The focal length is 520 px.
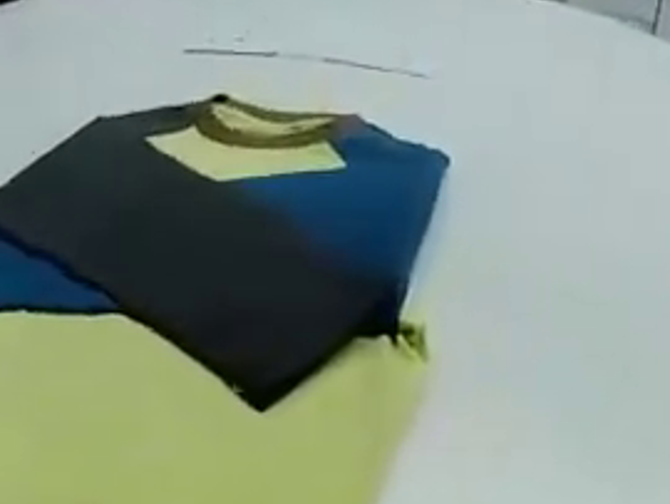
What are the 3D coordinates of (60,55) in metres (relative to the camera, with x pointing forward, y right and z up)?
(0.665, -0.380, 0.317)

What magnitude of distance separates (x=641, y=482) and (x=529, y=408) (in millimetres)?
65

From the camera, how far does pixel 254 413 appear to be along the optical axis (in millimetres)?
213

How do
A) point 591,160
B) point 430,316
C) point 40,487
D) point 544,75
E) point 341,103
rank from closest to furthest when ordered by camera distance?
1. point 40,487
2. point 430,316
3. point 591,160
4. point 341,103
5. point 544,75

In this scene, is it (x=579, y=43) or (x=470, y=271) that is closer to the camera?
(x=470, y=271)

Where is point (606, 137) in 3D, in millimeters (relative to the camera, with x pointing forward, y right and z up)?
(436, 250, 120)

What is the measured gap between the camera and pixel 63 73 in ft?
1.957

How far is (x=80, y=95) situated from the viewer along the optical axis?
519 mm

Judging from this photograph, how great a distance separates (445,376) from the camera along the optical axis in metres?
0.231

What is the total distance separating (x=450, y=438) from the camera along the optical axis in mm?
207

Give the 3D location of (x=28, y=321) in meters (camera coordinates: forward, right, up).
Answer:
(0.256, -0.171, -0.031)

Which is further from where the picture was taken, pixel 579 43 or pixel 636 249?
pixel 579 43

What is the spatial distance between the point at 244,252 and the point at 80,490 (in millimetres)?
158

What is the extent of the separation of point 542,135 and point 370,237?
0.731ft

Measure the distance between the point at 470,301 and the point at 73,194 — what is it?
0.274 metres

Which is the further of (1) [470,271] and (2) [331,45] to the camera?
(2) [331,45]

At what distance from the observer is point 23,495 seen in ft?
0.528

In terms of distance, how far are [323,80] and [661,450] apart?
416 mm

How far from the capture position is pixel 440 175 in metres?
0.351

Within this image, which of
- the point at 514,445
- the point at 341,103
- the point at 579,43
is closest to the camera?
the point at 514,445

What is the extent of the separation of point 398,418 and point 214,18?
676 millimetres

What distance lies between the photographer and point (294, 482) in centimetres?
18.9

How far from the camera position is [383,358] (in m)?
0.238
